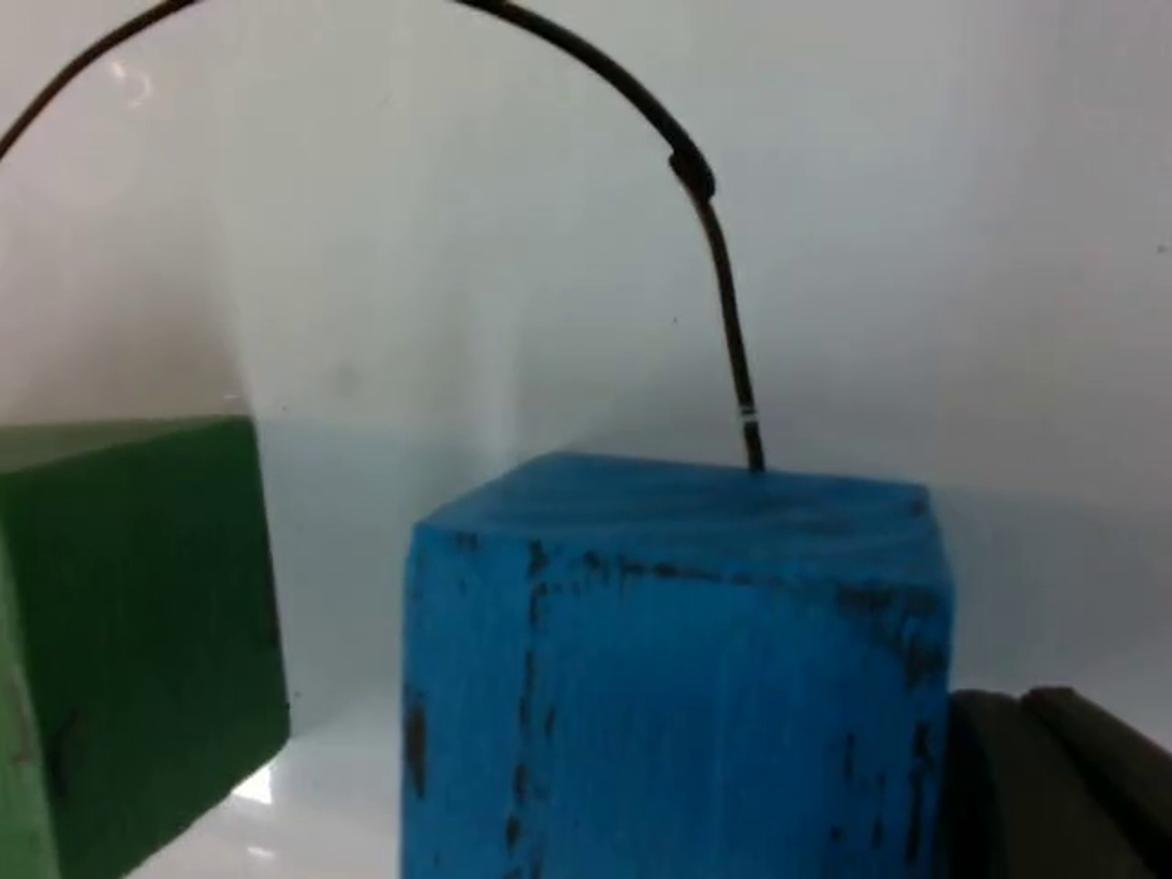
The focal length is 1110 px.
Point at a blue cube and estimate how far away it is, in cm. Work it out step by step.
Pixel: (678, 680)
Endpoints: (403, 666), (949, 666)
Size in pixels = 949 - 403 = 546 px
Physical size: about 4.9 cm
Distance from the camera = focal length * physical size / size in pixels = 1110 * 4.9 / 546 = 10.0 cm
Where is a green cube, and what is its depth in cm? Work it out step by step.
Pixel: (129, 625)
Endpoints: (120, 442), (188, 826)
Size in pixels = sqrt((188 - 120)^2 + (826 - 442)^2) = 390 px
Physical size: about 4.8 cm
Distance from the camera = focal length * physical size / size in pixels = 1110 * 4.8 / 390 = 13.7 cm
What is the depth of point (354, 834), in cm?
16.6
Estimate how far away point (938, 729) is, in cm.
9.5
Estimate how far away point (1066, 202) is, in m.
0.130
